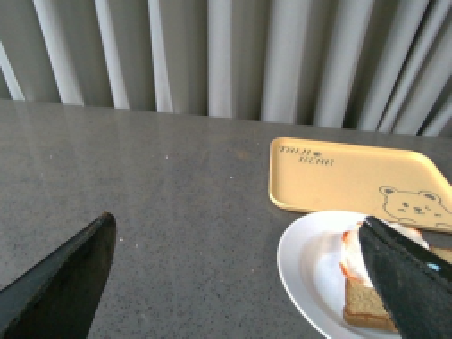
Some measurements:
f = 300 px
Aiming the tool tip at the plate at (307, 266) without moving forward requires 0.113 m to the right and 0.228 m down.
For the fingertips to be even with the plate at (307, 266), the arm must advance 0.178 m.
